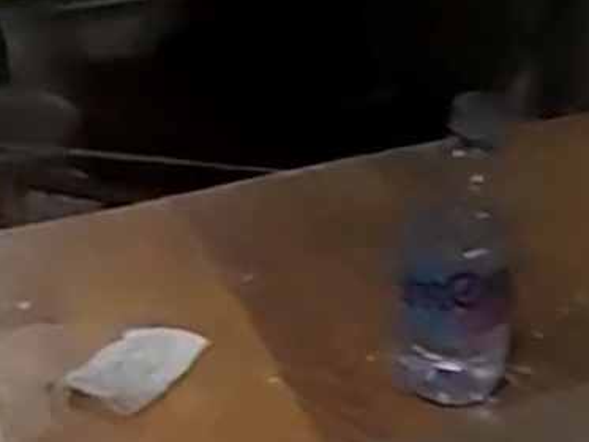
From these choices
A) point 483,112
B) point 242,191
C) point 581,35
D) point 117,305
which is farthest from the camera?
point 581,35

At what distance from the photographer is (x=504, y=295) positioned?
574 mm

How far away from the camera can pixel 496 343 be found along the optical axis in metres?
0.60

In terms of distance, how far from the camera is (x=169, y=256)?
76.0 cm

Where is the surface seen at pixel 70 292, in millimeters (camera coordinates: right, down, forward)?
(-161, 52, 721)

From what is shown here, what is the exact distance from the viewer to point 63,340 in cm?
64.7

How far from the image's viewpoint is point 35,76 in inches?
69.81

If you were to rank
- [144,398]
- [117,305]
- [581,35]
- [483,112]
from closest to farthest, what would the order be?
[483,112] → [144,398] → [117,305] → [581,35]

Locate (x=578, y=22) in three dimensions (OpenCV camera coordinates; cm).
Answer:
(46.8, -32.6, 167.7)

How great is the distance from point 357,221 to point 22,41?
1.12 m

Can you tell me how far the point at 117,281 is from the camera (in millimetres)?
739

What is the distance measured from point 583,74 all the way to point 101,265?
1193 millimetres

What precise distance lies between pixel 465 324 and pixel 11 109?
1.40 meters

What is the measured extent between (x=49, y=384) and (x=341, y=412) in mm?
183

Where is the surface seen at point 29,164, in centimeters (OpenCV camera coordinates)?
(-41.3, -8.7, 156.9)

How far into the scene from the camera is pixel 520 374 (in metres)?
0.64

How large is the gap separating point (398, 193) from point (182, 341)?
0.681 feet

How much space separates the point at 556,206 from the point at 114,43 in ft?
3.49

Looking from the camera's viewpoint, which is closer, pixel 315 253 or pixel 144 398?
pixel 144 398

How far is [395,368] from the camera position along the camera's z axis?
63.8cm

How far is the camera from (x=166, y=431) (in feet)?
1.91

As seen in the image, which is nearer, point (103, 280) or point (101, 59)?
point (103, 280)

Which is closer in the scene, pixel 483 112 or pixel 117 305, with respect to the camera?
pixel 483 112
